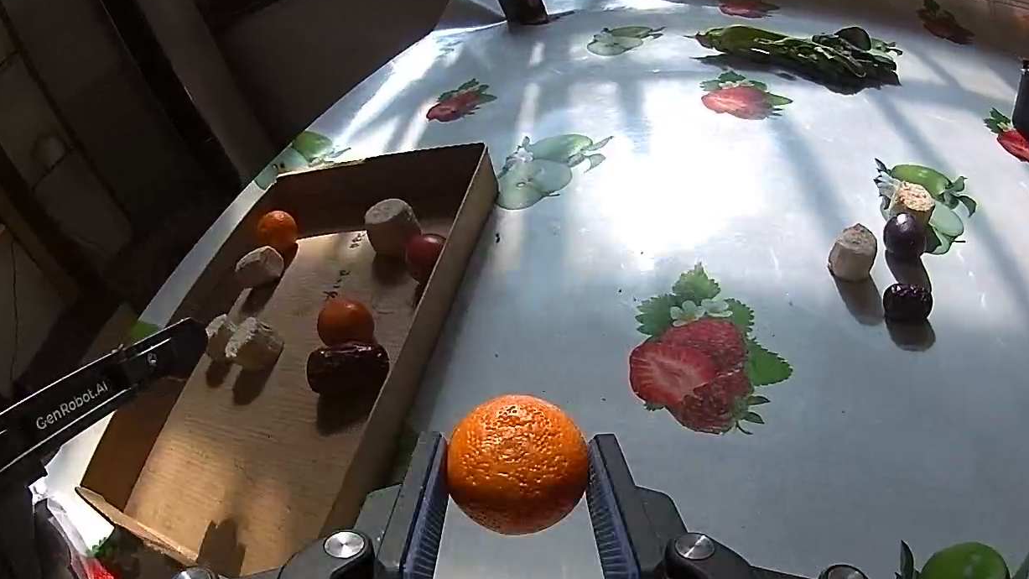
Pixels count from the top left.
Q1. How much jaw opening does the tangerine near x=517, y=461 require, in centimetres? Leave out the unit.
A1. 3

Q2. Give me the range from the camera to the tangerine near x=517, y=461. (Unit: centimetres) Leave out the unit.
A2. 11

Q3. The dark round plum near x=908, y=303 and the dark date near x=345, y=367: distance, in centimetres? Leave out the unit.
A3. 28

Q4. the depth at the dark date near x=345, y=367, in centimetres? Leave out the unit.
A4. 25

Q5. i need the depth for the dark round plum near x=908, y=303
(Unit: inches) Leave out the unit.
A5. 7

